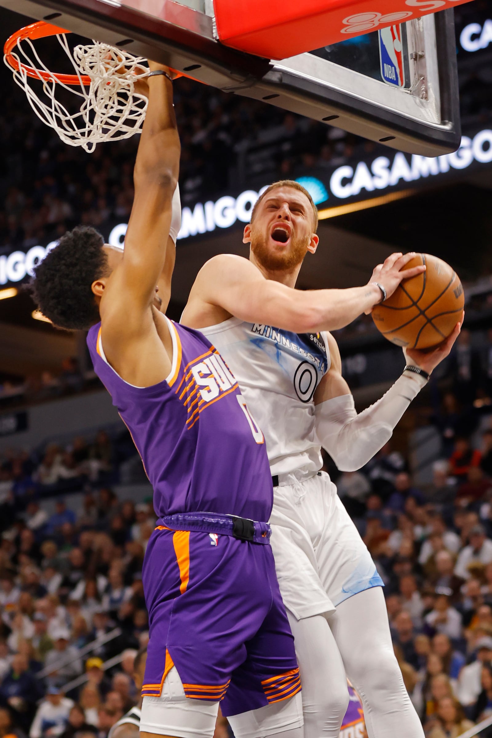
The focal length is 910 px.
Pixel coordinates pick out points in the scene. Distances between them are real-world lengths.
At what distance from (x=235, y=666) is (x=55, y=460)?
14.4 metres

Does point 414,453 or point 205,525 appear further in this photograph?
point 414,453

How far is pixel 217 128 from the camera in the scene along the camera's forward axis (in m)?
15.5

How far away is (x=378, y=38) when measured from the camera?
3217 mm

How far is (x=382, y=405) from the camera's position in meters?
3.46

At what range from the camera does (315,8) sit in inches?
103

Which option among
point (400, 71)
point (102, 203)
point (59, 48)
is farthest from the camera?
point (102, 203)

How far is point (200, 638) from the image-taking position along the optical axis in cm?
267

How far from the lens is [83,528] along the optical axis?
14500mm

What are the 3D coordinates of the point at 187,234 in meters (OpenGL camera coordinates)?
(-0.89, 2.03, -13.82)

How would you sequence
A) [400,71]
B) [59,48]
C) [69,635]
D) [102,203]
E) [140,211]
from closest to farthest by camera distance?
[140,211] < [400,71] < [59,48] < [69,635] < [102,203]

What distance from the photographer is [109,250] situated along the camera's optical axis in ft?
9.68

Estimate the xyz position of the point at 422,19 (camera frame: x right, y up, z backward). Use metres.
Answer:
(0.65, 1.28, -3.35)

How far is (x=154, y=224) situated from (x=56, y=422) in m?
15.4

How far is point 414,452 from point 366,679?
35.7ft

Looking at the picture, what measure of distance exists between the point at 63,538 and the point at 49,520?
120cm

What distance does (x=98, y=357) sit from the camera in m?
2.84

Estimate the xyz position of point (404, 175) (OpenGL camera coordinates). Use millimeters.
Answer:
(2090, 2551, -12008)

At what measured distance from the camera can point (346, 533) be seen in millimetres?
3289

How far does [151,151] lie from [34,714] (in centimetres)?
907

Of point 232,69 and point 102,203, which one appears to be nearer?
point 232,69

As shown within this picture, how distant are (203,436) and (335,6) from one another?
1.31 metres
